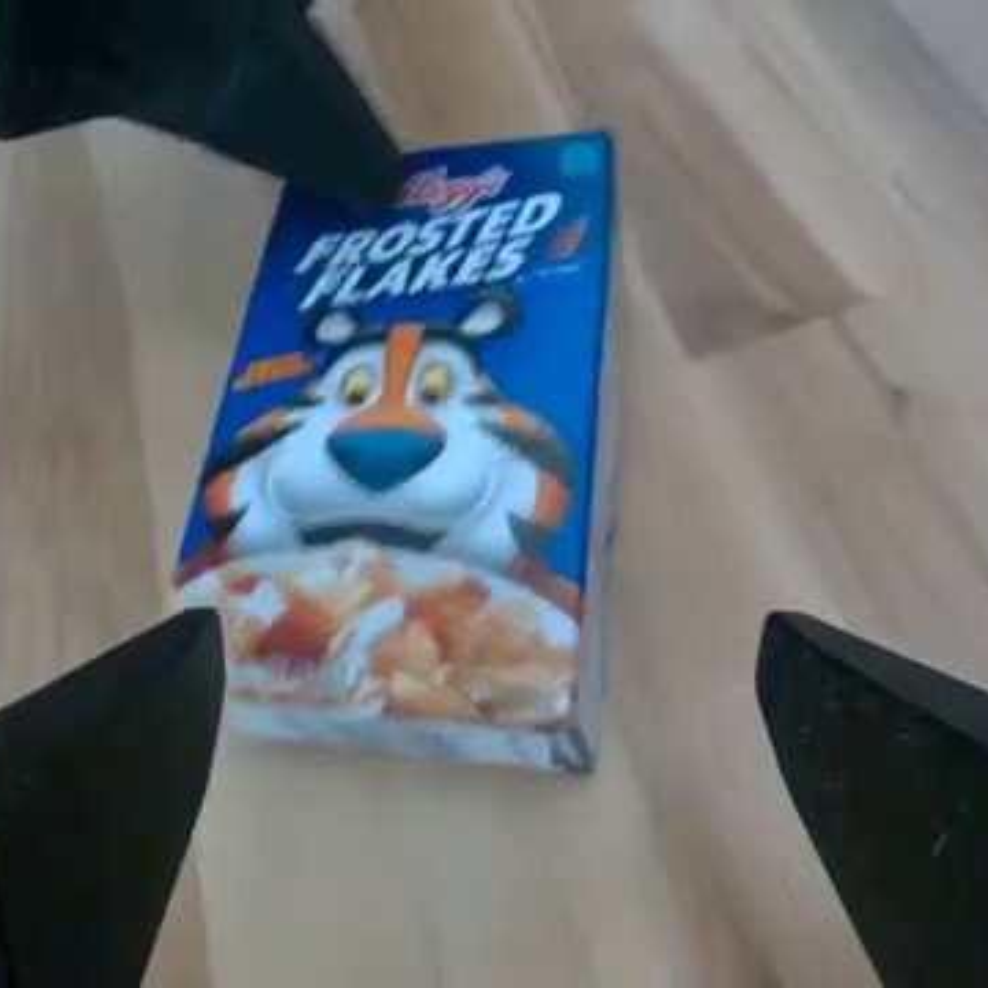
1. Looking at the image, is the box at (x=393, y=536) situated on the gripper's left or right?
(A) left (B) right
(A) left
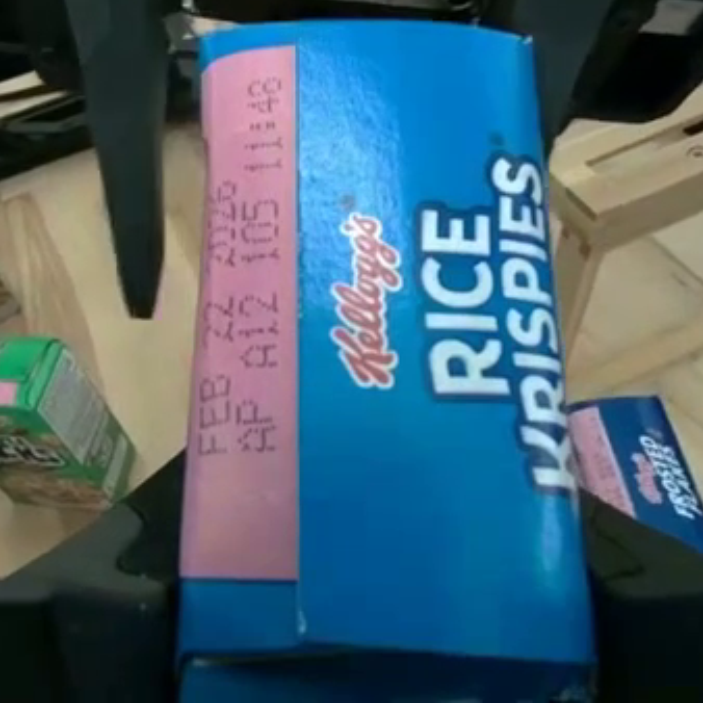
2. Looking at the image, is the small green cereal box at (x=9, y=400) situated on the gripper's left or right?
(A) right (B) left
(B) left
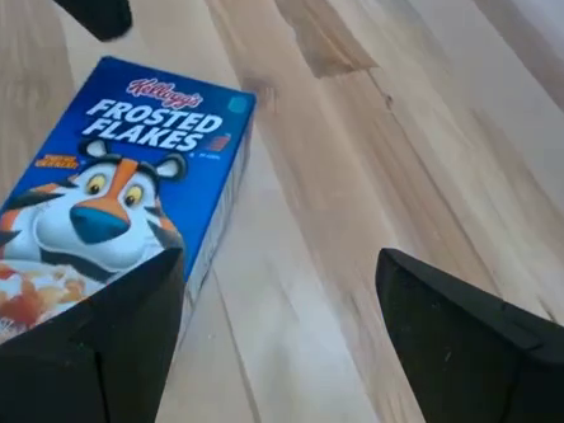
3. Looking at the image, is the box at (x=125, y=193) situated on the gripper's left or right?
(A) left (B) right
(A) left
